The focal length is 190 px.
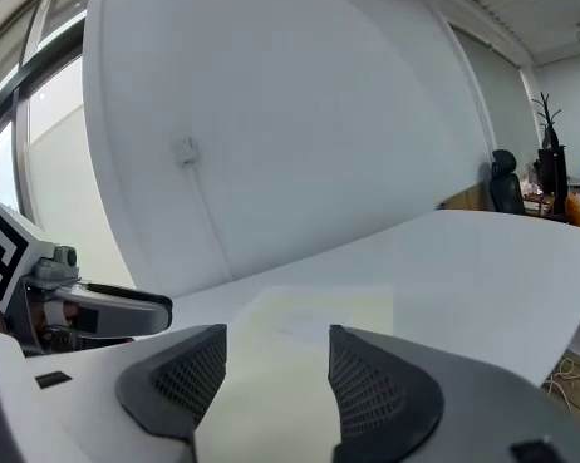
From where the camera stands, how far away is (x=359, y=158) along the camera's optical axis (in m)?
0.731

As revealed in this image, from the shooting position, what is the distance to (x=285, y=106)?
633 mm

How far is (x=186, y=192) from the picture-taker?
1.958ft

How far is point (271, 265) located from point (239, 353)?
1.584 feet

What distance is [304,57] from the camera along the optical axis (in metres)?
0.618

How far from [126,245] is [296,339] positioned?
0.694 meters

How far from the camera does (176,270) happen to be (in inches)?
24.40

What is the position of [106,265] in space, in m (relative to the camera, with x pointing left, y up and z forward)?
(0.938, -0.176, 0.714)

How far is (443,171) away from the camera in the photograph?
86.5 cm

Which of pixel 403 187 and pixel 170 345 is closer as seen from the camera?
pixel 170 345

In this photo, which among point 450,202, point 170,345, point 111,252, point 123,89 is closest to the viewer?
point 170,345

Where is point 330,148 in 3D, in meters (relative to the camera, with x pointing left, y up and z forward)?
(-0.161, 0.320, 0.696)

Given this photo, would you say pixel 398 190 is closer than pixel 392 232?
No

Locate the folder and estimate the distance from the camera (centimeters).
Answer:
(298, 344), 21.2 centimeters

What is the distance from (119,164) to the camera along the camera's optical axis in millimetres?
518

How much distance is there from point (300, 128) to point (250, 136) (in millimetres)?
190

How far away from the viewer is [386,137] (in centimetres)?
75.0

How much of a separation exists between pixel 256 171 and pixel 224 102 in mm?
286
